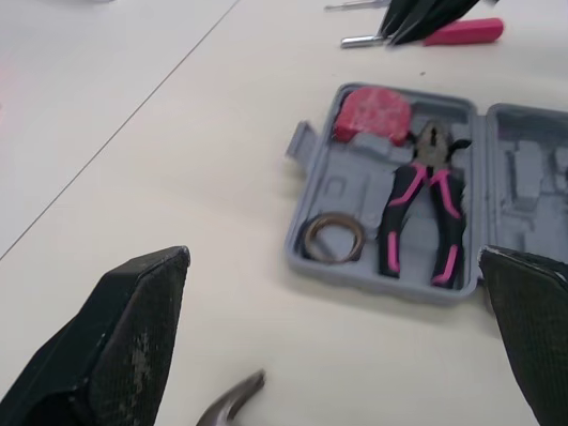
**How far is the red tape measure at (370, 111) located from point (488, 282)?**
~265 millimeters

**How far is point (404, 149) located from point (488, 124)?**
~73 millimeters

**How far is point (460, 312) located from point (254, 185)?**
~172 millimeters

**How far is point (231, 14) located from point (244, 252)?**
~350 millimeters

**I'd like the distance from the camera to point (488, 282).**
~97 millimeters

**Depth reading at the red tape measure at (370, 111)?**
~342 millimeters

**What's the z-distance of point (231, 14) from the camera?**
~508 millimeters

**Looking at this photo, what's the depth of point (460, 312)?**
~251 millimeters

